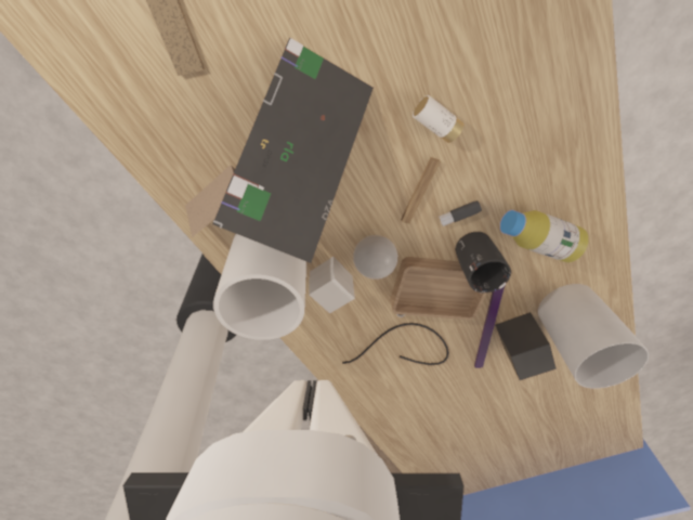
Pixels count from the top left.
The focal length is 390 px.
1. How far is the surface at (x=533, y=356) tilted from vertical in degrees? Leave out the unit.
90
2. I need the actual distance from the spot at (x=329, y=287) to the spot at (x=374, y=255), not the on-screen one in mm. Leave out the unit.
75
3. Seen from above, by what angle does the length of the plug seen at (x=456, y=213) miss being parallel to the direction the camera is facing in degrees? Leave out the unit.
70
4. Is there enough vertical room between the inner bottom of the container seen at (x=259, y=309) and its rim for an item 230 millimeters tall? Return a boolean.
False
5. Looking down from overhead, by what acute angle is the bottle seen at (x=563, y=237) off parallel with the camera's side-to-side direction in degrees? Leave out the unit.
22
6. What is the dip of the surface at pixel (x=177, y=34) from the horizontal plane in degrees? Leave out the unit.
0
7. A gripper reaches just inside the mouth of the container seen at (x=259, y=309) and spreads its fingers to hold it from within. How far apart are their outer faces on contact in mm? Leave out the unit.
86
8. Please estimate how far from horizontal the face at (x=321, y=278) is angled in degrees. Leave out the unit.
89
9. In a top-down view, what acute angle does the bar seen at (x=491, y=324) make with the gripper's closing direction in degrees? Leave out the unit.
89
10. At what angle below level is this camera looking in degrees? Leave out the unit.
53
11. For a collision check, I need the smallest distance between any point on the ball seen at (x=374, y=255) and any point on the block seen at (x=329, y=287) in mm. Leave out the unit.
25
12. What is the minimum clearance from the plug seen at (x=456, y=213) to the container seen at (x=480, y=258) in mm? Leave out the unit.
29
